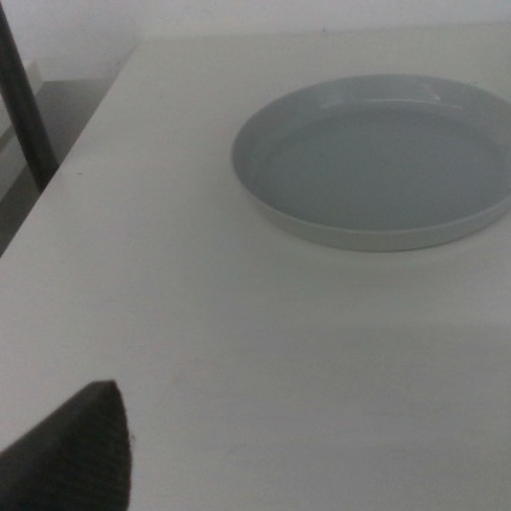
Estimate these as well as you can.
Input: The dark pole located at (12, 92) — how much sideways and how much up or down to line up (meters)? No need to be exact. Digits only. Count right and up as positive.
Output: (-0.19, 0.02)
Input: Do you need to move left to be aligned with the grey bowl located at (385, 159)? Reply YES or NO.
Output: NO.
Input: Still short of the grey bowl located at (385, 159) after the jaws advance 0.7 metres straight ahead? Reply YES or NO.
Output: NO.
